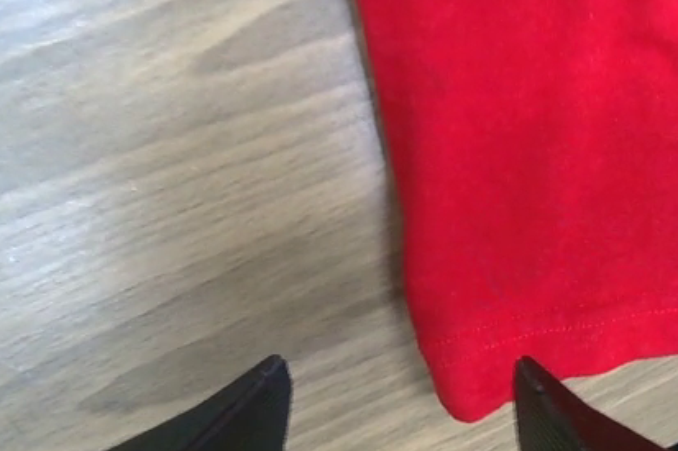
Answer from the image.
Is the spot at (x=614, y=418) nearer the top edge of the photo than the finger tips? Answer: No.
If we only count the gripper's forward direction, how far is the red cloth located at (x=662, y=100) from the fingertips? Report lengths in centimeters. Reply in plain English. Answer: 6.8cm.
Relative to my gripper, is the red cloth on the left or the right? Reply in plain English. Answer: Should be right.
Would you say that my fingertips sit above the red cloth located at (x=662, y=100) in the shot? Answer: No.
